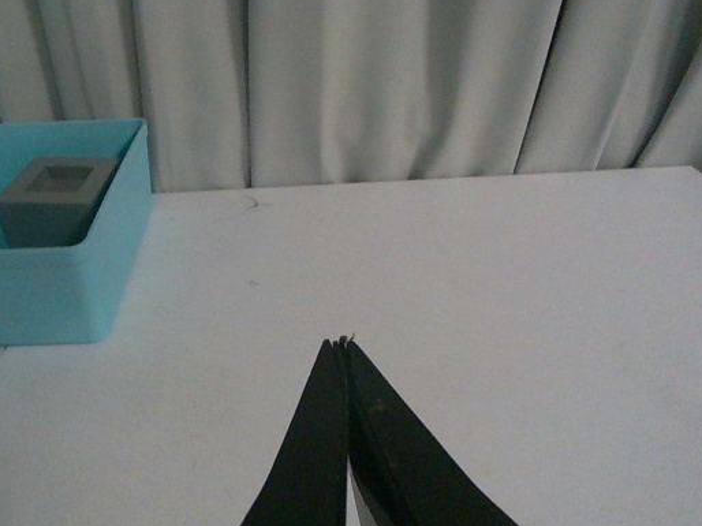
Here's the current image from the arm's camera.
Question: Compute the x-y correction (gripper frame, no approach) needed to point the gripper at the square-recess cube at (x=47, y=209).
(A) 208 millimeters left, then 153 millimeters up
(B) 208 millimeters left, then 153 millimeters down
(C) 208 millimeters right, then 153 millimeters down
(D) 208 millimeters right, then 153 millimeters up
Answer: (B) 208 millimeters left, then 153 millimeters down

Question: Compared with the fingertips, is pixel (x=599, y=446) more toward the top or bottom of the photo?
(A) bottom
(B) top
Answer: (A) bottom

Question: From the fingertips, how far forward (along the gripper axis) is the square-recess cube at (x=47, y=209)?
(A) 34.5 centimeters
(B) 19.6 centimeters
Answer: (A) 34.5 centimeters

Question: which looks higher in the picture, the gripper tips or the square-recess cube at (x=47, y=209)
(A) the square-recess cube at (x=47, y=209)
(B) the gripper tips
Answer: (A) the square-recess cube at (x=47, y=209)

